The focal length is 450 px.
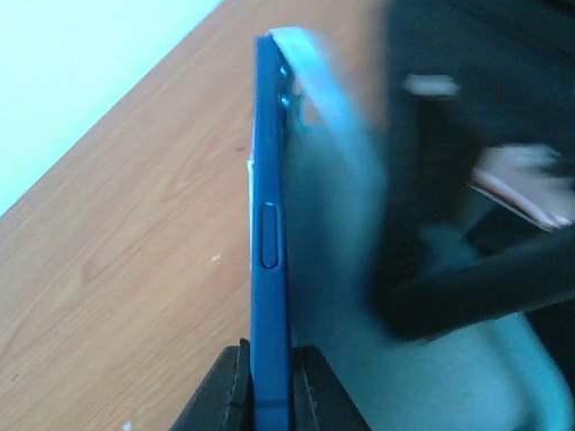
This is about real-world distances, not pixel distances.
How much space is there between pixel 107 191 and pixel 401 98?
369 mm

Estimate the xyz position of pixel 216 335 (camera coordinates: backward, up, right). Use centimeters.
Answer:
(-26.4, -7.1, -4.3)

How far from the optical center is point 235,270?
282mm

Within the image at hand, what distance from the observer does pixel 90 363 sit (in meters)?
0.303

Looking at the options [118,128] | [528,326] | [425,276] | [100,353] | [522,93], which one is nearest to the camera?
[522,93]

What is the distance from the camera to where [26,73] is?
0.428 metres

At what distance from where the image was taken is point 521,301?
3.27 inches

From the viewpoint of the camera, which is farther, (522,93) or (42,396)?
(42,396)

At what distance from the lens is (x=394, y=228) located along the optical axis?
108 millimetres

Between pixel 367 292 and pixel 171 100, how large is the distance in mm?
364

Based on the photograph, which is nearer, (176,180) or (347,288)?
(347,288)

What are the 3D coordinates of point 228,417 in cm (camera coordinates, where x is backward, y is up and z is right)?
(-6.3, -2.9, -0.8)

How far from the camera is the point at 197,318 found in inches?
10.92

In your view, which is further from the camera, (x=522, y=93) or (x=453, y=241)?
(x=453, y=241)

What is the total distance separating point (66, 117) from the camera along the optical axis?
18.58 inches

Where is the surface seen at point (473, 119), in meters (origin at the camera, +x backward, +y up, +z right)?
(-0.078, 0.017, 0.032)

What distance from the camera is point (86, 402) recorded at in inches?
11.27

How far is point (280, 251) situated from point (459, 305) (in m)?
0.040

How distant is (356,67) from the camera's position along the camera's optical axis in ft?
1.063

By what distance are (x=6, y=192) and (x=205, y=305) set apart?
34.7 centimetres

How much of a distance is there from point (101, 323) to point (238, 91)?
0.219m

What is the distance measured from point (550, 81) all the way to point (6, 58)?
19.06 inches

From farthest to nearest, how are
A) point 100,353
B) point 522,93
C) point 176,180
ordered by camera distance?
1. point 176,180
2. point 100,353
3. point 522,93
